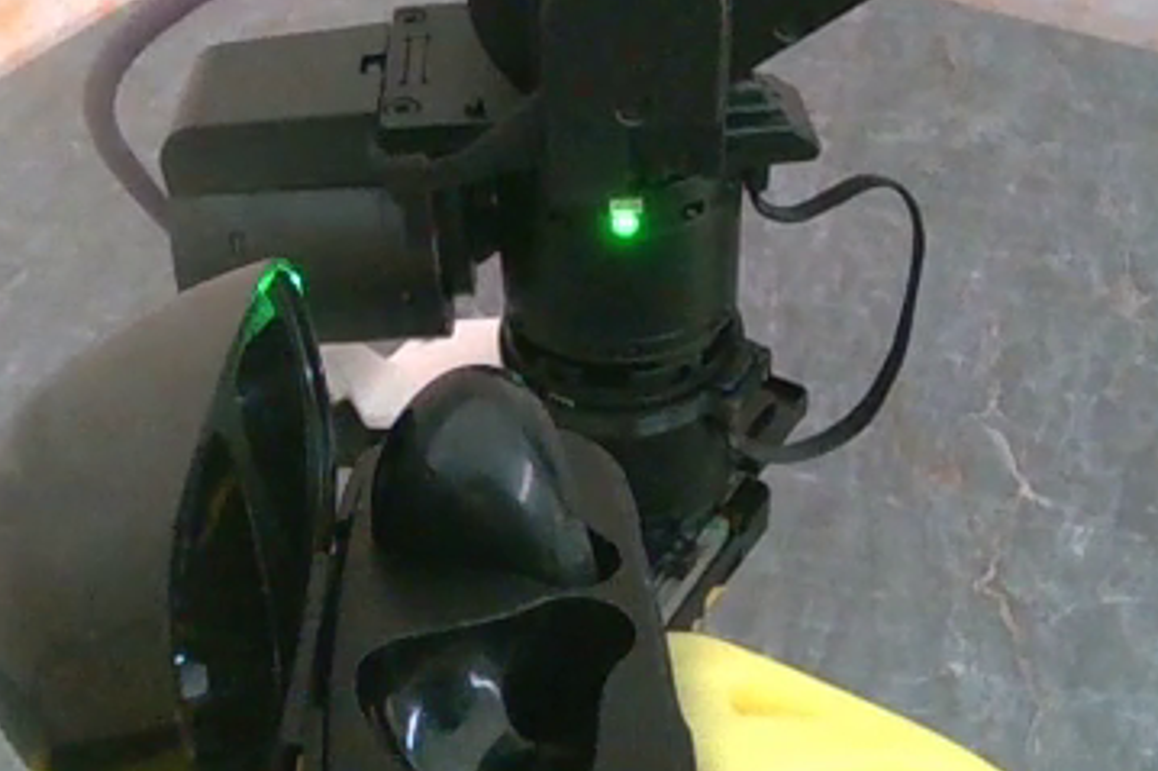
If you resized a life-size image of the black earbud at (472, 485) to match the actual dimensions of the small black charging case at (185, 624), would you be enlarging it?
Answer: yes
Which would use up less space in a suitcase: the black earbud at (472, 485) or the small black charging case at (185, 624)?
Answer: the black earbud
